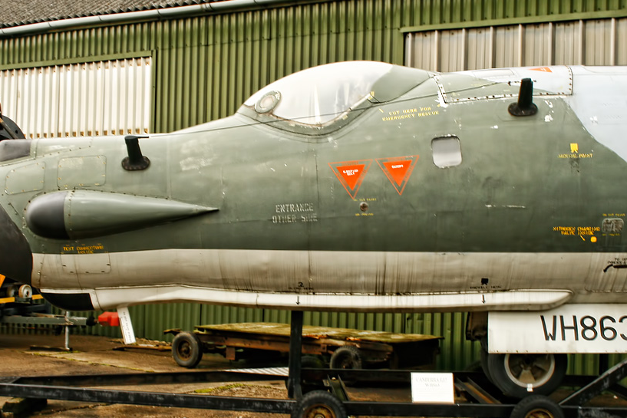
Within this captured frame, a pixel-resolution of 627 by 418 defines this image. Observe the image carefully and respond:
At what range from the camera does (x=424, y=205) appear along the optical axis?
6.34m

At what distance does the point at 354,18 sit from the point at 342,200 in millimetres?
6321

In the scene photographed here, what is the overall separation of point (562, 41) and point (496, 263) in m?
5.40

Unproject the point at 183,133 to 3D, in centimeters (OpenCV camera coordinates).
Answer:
(-140, -81, 710)

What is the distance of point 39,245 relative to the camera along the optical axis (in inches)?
273

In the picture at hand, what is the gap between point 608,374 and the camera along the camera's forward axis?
251 inches

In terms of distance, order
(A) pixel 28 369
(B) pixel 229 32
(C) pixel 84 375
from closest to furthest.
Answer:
(C) pixel 84 375 → (A) pixel 28 369 → (B) pixel 229 32

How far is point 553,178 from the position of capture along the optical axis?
20.4 feet

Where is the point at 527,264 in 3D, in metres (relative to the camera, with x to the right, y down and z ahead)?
(2.06, 0.54, 6.31)

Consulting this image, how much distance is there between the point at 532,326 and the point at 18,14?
47.1 feet

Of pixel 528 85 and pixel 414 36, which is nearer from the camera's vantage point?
pixel 528 85

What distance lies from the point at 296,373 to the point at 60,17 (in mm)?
11002

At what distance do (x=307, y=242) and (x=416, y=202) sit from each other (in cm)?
114

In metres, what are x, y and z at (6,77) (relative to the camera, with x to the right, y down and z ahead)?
(-7.05, -3.03, 15.27)

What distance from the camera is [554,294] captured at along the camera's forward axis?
642cm

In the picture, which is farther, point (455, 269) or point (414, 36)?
point (414, 36)

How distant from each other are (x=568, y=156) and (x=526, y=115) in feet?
1.84

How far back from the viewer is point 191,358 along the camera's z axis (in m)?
10.7

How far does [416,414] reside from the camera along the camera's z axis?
246 inches

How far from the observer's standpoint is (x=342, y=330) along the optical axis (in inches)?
429

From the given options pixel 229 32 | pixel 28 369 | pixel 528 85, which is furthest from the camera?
pixel 229 32

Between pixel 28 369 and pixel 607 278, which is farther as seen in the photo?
pixel 28 369

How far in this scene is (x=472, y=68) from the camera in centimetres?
1078
